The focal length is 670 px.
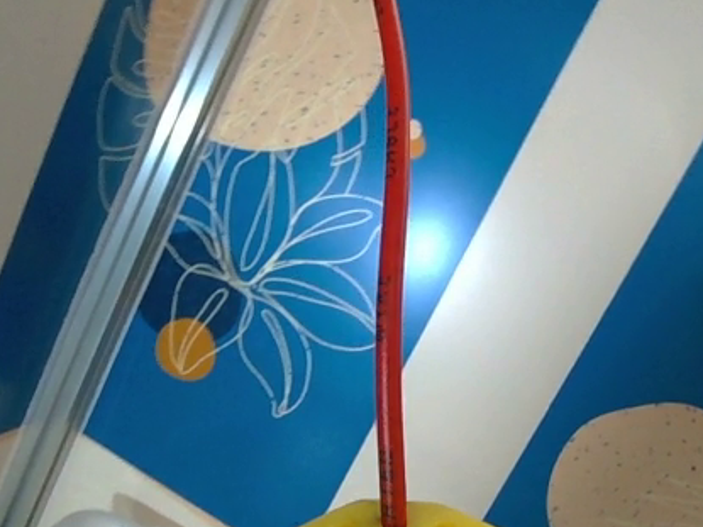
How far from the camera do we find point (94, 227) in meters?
0.586

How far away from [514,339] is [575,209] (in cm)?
11.9

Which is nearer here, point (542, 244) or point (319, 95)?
point (542, 244)

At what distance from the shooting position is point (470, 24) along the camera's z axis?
0.550 m

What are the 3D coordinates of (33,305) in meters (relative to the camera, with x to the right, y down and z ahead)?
(-0.262, 0.035, 0.561)

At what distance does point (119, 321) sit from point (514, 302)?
0.364 meters

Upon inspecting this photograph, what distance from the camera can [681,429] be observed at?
521mm

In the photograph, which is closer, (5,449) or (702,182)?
(702,182)

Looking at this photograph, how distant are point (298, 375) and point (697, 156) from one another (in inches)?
14.95

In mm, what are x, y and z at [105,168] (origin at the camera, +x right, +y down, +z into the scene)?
(-202, -78, 562)

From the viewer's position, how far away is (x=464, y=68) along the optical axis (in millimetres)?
553

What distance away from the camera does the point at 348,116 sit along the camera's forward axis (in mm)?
580

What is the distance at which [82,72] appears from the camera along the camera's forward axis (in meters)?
0.486

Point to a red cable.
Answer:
(388, 224)

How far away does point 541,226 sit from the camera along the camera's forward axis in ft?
1.781

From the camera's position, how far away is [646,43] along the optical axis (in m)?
0.516

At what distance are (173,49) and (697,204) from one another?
1.451 ft

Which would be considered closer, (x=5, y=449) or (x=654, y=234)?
(x=654, y=234)
